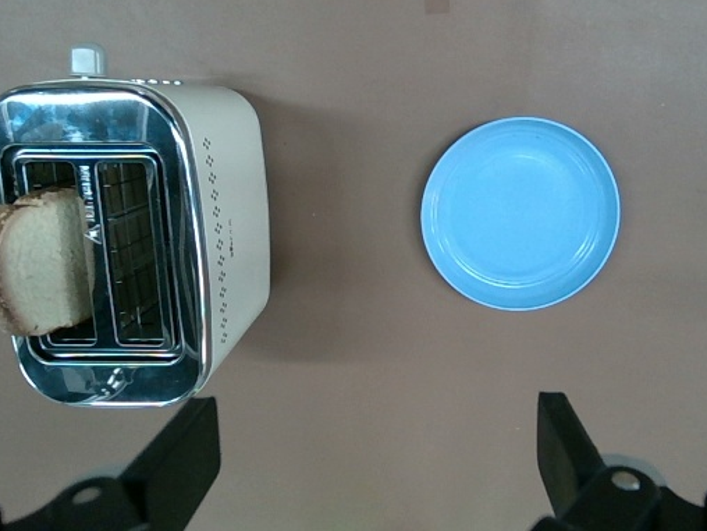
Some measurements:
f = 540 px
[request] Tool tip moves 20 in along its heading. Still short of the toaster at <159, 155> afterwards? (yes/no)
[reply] No.
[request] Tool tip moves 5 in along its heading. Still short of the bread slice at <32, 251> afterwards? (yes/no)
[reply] Yes.
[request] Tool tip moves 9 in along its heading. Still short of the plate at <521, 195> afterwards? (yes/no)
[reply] Yes.
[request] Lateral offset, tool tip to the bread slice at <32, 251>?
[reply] 25.3 cm left.
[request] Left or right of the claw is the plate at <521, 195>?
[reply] Right.
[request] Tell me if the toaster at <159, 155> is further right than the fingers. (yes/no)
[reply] No.
